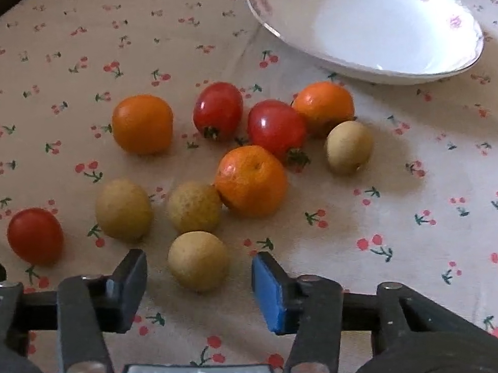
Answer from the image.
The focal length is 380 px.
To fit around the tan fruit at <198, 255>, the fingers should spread 27mm.
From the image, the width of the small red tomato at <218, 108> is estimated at 26mm.
